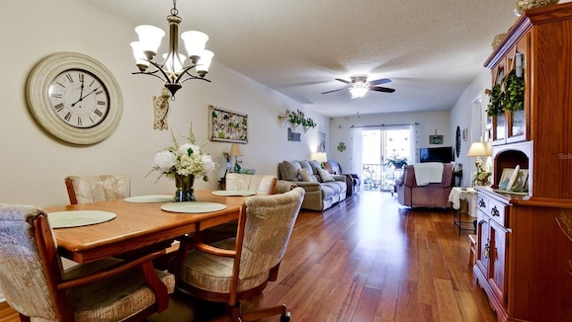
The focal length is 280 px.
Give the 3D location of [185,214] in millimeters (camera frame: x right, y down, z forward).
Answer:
(-574, 304, 1596)

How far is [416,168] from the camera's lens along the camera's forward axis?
18.6 feet

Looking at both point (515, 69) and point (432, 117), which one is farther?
point (432, 117)

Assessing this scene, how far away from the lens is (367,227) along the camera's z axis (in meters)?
4.40

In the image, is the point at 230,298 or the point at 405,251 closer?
the point at 230,298

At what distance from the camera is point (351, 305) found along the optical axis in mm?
2103

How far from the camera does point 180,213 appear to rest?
63.9 inches

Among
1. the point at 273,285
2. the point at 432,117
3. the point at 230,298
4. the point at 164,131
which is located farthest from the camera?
the point at 432,117

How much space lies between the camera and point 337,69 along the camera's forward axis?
4402 mm

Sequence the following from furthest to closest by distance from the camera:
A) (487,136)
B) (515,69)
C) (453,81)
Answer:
(453,81) > (487,136) > (515,69)

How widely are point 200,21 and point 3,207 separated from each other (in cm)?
247

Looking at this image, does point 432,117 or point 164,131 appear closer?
point 164,131

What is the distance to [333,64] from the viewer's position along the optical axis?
4183mm

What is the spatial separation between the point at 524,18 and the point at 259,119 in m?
4.12

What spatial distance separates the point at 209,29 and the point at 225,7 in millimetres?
515

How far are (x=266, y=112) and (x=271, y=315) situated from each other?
4.24 m

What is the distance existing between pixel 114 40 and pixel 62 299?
253 centimetres

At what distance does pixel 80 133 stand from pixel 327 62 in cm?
316

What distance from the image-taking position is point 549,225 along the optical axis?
1632 millimetres

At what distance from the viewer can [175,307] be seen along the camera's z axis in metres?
2.03

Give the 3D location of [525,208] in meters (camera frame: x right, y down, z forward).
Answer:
(1.36, 0.27, 1.68)

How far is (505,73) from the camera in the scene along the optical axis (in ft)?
6.79

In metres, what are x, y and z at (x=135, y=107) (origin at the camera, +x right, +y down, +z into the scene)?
(-1.59, -0.57, 2.92)
